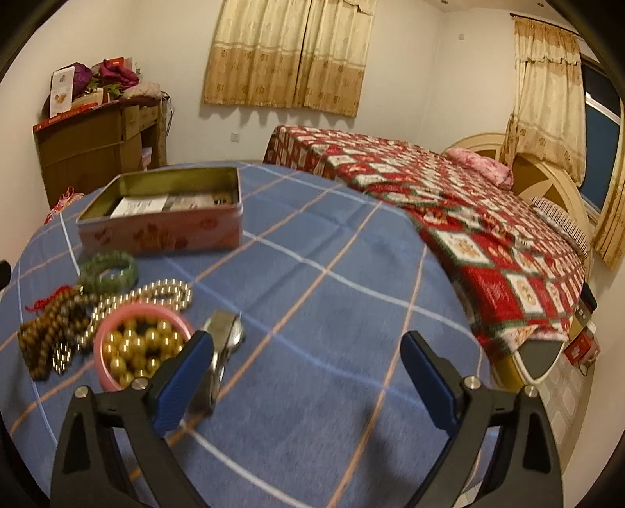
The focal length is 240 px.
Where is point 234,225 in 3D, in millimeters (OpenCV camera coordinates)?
(-72, -42, 235)

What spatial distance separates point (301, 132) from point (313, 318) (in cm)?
115.6

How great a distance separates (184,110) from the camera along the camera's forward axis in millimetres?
1641

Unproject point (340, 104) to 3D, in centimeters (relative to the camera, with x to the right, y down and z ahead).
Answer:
(36.2, -164.0, 200.9)

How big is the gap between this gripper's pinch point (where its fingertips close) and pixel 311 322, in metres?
0.059

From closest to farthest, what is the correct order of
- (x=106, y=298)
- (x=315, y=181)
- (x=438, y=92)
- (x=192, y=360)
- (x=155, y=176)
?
(x=192, y=360) < (x=106, y=298) < (x=155, y=176) < (x=315, y=181) < (x=438, y=92)

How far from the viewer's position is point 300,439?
0.111 m

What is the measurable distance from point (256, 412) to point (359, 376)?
73mm

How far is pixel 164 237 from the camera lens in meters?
0.216

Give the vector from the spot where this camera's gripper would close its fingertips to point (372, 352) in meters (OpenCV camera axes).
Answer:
(0.050, 0.028, 0.038)

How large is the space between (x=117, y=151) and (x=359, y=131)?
236.7cm

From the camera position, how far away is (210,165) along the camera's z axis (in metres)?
0.437

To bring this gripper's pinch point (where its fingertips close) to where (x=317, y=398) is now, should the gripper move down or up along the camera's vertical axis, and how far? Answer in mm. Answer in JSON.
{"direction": "down", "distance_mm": 48}

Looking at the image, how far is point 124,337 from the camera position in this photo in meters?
0.123

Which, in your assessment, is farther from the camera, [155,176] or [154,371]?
[155,176]

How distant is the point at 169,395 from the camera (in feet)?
0.205

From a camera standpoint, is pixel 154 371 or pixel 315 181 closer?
pixel 154 371

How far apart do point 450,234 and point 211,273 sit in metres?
0.389

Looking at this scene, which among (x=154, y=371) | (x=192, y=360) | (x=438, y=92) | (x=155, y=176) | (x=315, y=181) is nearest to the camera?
(x=192, y=360)

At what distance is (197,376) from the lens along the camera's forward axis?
0.086 meters

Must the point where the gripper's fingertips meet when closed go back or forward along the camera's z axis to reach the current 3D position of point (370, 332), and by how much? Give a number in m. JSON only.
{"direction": "forward", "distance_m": 0.054}

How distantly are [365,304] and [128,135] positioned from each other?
4.332 ft

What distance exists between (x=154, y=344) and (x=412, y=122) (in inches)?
127.32

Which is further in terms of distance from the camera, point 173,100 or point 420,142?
point 420,142

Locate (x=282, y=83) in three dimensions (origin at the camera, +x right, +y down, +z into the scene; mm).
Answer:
(-205, -1671, 1715)

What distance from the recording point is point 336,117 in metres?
2.155
